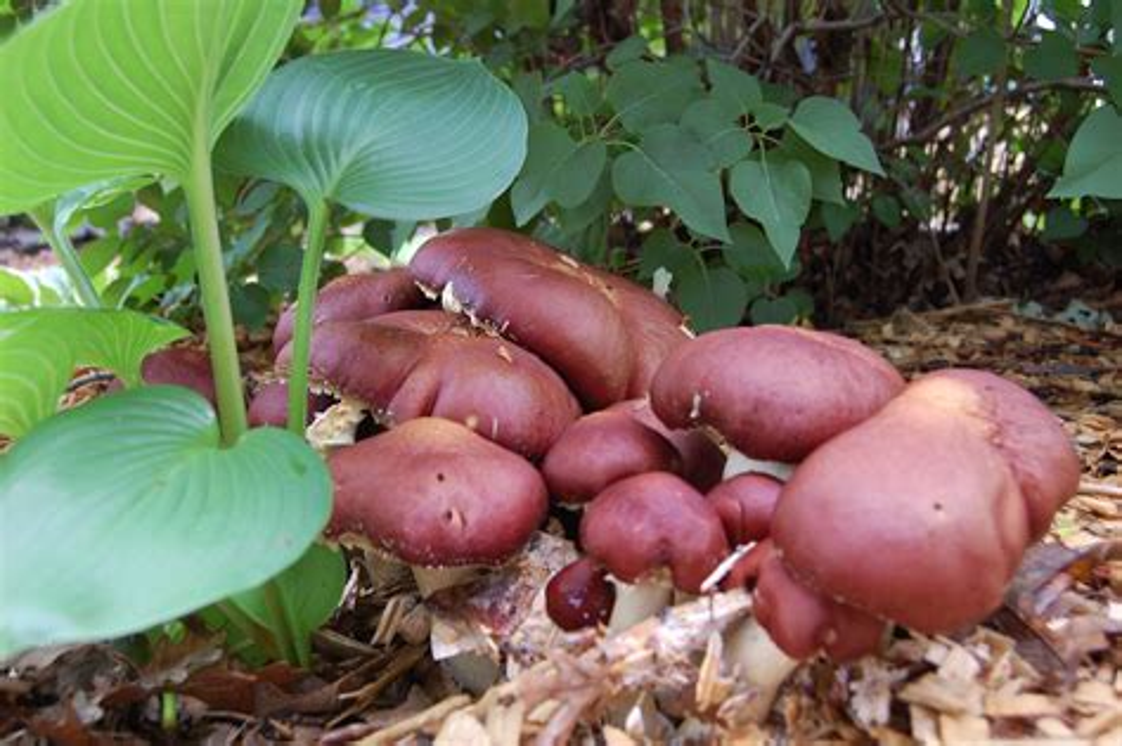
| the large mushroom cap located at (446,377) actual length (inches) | 5 |
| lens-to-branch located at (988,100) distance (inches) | 39 |
